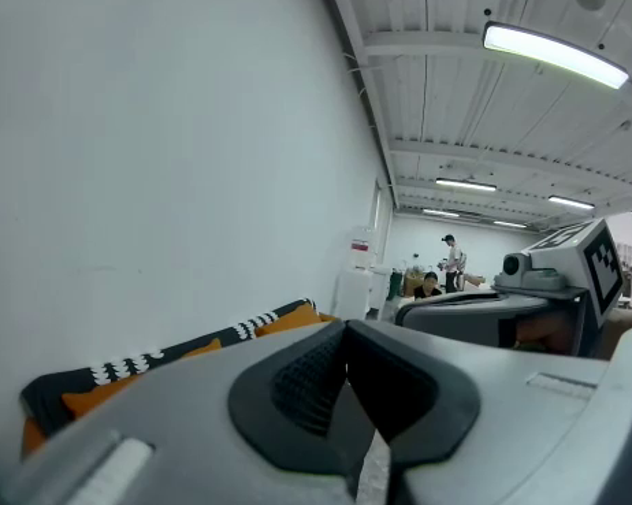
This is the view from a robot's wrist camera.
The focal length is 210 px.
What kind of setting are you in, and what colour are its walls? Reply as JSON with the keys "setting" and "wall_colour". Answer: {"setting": "large indoor room", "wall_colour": "white"}
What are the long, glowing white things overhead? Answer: Ceiling lights
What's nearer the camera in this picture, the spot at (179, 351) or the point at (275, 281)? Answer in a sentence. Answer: That would be the spot at (179, 351).
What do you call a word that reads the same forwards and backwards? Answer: A palindrome
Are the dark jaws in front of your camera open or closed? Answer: My jaws look closed or nearly closed, with their tips close together.
